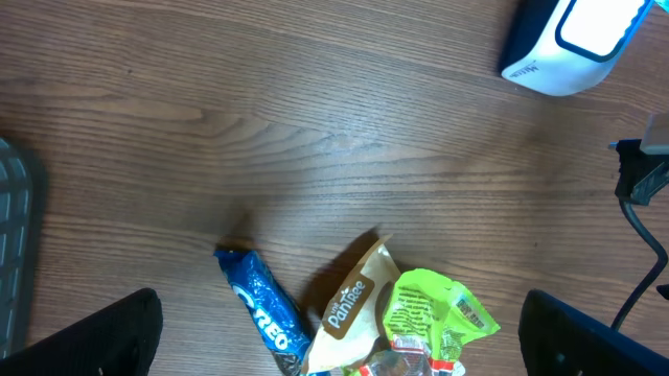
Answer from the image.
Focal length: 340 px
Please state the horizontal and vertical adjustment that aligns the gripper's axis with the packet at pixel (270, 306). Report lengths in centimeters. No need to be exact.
Left by 6cm / down by 17cm
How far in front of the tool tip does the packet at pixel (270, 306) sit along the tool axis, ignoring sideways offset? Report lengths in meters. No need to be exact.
0.17m
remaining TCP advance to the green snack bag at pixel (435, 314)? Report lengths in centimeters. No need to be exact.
16cm
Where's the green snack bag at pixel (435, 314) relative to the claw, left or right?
Right
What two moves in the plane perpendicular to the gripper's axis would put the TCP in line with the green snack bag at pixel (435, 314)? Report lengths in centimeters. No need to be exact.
Right by 9cm / down by 17cm
